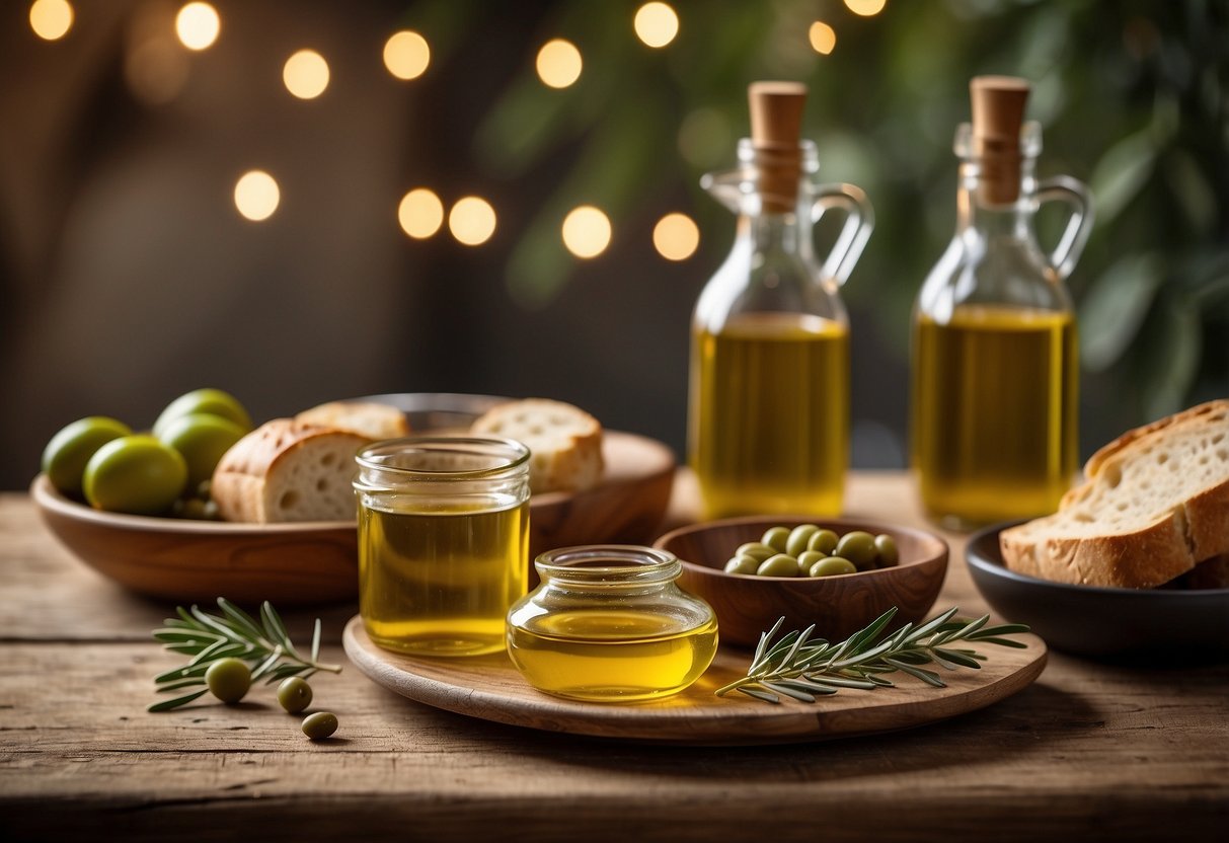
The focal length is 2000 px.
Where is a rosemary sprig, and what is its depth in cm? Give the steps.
Location: (863, 657)
Opposite edges: (717, 691), (1027, 629)
Apparent size = √((1027 − 717)² + (691 − 629)²) = 316 px
Real size ≈ 12.8 cm
Distance from the camera = focal length × real size ÷ apparent size = 2000 × 12.8 ÷ 316 = 81.0 cm
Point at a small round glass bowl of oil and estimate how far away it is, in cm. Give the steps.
Location: (610, 625)
Opposite edges: (509, 621), (715, 630)
Apparent size = √((715 − 509)² + (630 − 621)²) = 206 px
Real size ≈ 8.2 cm
Distance from the camera = focal length × real size ÷ apparent size = 2000 × 8.2 ÷ 206 = 79.6 cm
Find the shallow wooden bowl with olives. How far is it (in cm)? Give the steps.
Location: (807, 593)
Opposite edges: (681, 576), (941, 583)
Apparent size = √((941 − 681)² + (583 − 576)²) = 260 px
Real size ≈ 11.0 cm
Distance from the camera = focal length × real size ÷ apparent size = 2000 × 11.0 ÷ 260 = 84.6 cm
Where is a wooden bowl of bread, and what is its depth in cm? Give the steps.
Location: (316, 496)
Opposite edges: (61, 541), (670, 452)
Apparent size = √((670 − 61)² + (541 − 452)²) = 615 px
Real size ≈ 30.1 cm
Distance from the camera = focal length × real size ÷ apparent size = 2000 × 30.1 ÷ 615 = 97.9 cm
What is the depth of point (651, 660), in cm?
78.1
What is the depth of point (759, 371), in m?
1.05
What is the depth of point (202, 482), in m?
1.03
